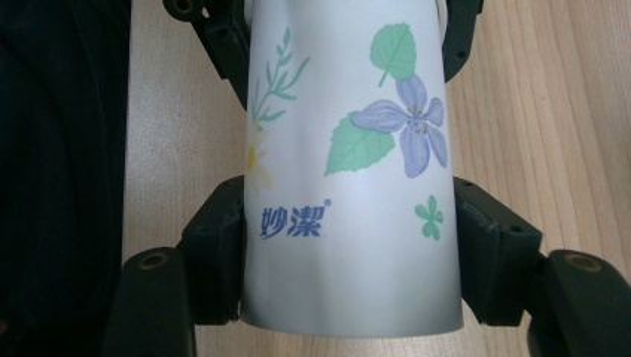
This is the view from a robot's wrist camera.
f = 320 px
Operator: Which one's further back, the cup at (350, 185) or the spot at (582, 57)?
Robot: The spot at (582, 57)
Operator: Tell me the distance from the camera to the spot at (79, 329).
Robot: 187mm
Operator: In terms of distance from the camera, does the spot at (188, 115) exceed the spot at (61, 176)? Return a boolean.
Robot: False
